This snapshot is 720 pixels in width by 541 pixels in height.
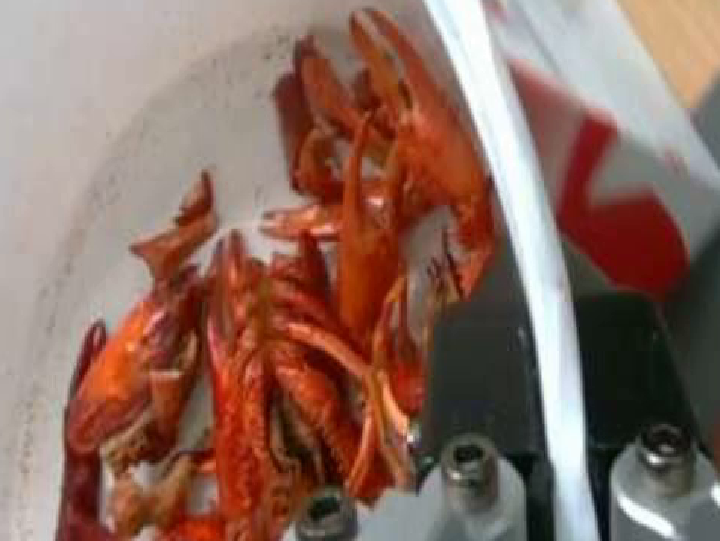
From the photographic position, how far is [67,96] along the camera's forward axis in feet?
0.760

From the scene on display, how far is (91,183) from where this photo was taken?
24.4 centimetres

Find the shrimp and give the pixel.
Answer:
(258, 368)

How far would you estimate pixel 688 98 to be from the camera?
0.483m

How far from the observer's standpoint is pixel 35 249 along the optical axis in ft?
0.808

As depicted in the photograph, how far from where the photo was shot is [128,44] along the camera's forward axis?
0.227 meters
